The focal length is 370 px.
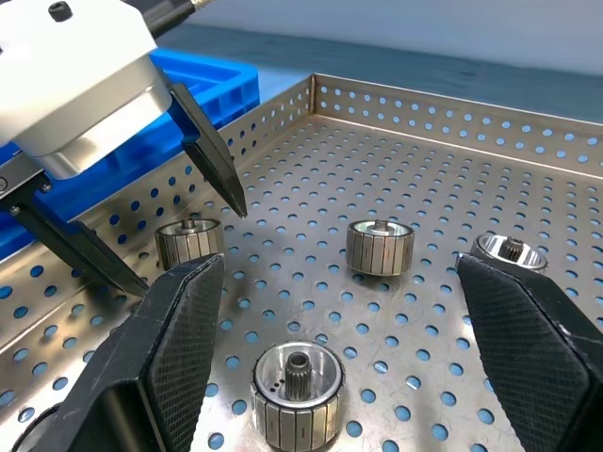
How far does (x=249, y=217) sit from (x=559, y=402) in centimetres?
21.0

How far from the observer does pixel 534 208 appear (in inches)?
10.13

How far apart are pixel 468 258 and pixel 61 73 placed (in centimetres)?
11.6

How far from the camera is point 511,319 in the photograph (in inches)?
2.98

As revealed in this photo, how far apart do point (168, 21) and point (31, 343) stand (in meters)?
0.16

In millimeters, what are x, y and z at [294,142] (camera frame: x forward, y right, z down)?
(336, -1, -77)

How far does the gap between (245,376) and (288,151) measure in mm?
208

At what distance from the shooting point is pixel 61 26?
96 millimetres

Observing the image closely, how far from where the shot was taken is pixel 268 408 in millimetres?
135

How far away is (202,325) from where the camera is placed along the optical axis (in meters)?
0.08

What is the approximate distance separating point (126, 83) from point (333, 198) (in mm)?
182

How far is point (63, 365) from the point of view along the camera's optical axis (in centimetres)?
17.3

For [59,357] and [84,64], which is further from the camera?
[59,357]

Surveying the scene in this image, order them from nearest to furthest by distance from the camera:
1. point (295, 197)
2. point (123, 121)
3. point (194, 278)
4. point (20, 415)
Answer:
1. point (194, 278)
2. point (123, 121)
3. point (20, 415)
4. point (295, 197)

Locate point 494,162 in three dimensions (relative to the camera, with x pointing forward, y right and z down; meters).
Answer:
(0.306, 0.165, -0.054)

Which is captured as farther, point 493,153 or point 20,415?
point 493,153

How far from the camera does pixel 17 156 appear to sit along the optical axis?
138 millimetres

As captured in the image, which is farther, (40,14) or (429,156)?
(429,156)

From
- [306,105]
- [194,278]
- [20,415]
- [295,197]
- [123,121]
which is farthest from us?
[306,105]

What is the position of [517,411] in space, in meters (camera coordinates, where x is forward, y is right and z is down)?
(0.073, 0.044, 0.037)

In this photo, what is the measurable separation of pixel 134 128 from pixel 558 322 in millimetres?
122

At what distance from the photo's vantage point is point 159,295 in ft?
0.24

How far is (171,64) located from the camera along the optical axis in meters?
0.35
